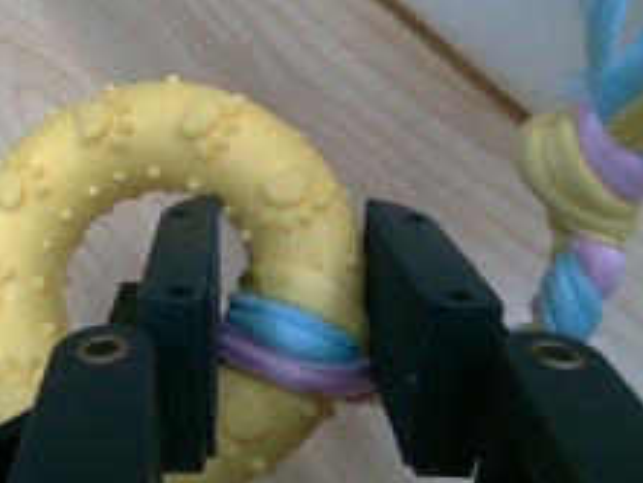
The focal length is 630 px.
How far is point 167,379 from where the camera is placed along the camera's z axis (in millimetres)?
77

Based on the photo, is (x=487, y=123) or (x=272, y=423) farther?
(x=487, y=123)

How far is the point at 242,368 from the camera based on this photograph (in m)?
0.092

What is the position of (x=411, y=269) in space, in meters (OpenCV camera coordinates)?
(0.012, 0.004, 0.086)

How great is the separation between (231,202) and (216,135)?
0.011m

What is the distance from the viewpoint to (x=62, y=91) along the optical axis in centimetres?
17.1

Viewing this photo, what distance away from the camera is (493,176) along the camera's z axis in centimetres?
17.6

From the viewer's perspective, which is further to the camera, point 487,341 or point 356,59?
point 356,59

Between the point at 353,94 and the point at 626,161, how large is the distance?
0.101 meters

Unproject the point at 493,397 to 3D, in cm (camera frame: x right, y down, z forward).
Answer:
(2.0, 1.8, 7.8)

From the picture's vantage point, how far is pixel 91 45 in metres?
0.178

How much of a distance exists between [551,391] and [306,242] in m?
0.042

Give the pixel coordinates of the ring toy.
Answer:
(62,210)

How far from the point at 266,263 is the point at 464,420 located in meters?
0.036

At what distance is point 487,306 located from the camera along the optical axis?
0.255ft

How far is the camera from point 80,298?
0.152 metres

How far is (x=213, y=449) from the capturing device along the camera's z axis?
3.33 inches

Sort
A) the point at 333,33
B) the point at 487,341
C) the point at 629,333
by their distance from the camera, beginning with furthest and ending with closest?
the point at 333,33
the point at 629,333
the point at 487,341
